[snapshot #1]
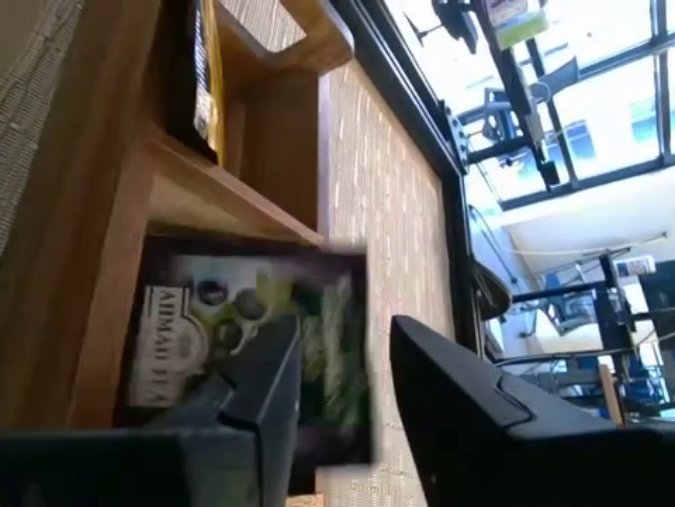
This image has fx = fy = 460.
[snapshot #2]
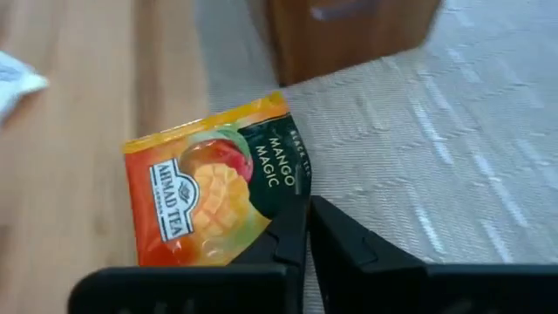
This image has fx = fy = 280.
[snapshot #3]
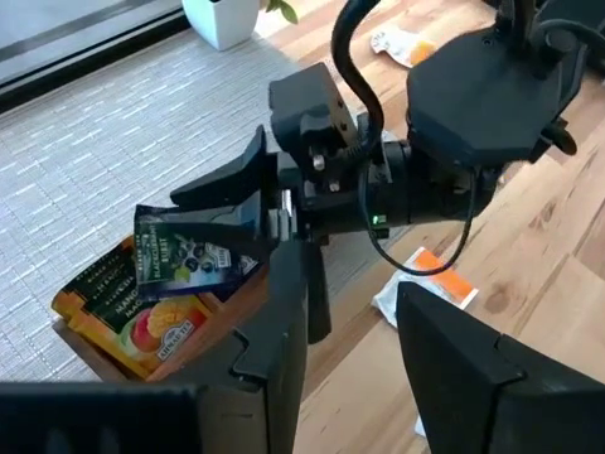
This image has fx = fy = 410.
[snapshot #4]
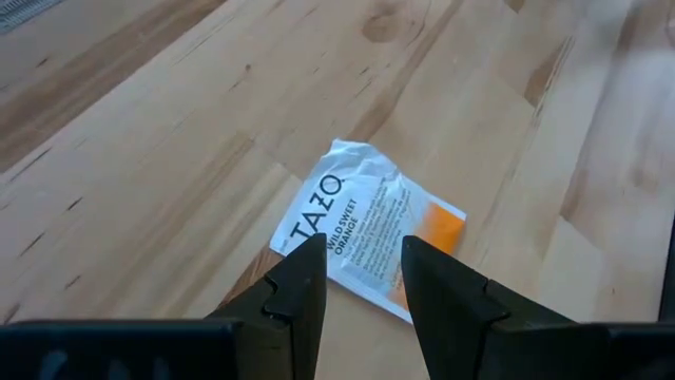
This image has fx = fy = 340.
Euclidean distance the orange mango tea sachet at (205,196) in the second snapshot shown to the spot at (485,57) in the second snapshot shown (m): 0.15
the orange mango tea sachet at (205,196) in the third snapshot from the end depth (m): 0.11
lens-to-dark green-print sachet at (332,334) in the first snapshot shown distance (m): 0.14
